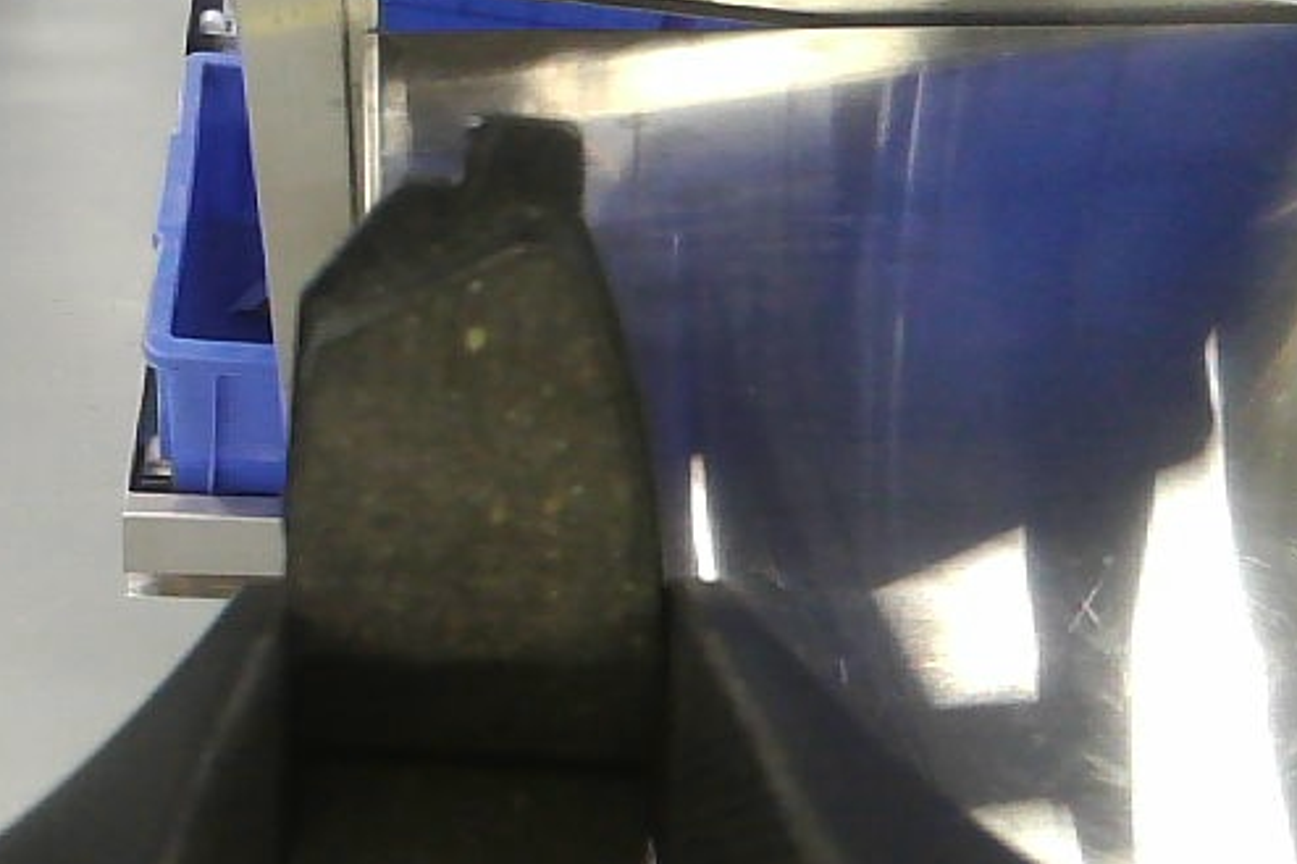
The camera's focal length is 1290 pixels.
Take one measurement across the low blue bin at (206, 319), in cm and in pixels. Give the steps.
Actual size ~ 32.1 cm
Endpoints: (181, 103), (227, 492)
Size in the image = sqrt((227 - 181)**2 + (492 - 103)**2) = 392 px
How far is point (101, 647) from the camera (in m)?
1.309
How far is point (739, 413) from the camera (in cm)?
43.4
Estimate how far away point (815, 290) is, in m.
0.483
